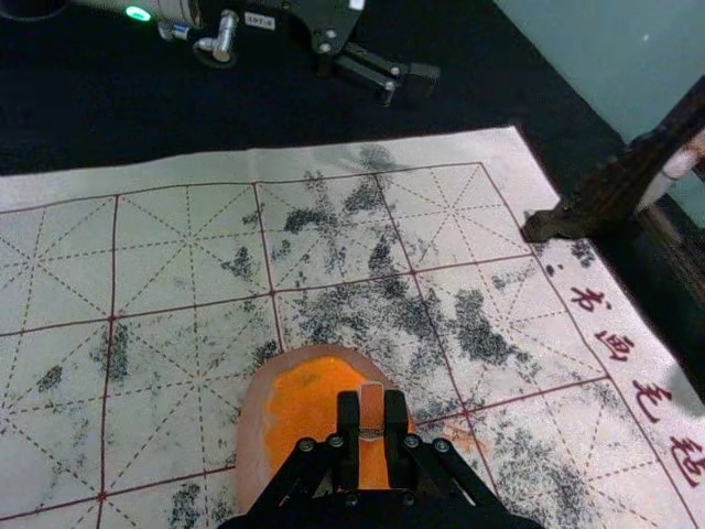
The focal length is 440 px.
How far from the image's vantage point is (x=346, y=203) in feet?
1.094

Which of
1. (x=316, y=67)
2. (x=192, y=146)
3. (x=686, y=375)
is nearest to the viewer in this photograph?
(x=316, y=67)

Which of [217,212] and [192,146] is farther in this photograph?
[192,146]

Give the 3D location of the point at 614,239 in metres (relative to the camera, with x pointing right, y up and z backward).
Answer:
(0.206, 0.020, -0.336)

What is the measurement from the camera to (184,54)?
0.416m

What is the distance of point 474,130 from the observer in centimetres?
39.8

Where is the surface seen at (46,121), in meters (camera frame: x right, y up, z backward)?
(-0.246, 0.116, -0.349)

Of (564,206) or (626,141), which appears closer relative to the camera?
(564,206)

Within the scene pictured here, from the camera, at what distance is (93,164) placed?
327mm

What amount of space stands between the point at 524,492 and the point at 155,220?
285mm

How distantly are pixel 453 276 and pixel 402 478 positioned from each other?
18.5cm

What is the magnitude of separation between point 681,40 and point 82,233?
0.489 m

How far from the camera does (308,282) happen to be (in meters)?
0.290

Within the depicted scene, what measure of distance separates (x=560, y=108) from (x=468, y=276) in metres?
0.242

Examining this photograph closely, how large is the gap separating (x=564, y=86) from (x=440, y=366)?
357 mm

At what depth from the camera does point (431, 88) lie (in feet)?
0.841

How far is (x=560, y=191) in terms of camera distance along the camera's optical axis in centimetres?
36.2

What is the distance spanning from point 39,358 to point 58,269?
0.061 m

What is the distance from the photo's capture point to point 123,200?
312 mm

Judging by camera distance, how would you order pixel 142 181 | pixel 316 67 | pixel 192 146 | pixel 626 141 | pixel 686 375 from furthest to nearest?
pixel 626 141 → pixel 192 146 → pixel 142 181 → pixel 686 375 → pixel 316 67

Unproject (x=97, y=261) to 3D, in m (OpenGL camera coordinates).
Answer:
(-0.165, 0.002, -0.282)

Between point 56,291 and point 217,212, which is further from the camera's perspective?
point 217,212

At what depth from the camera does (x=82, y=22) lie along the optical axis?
0.430 m
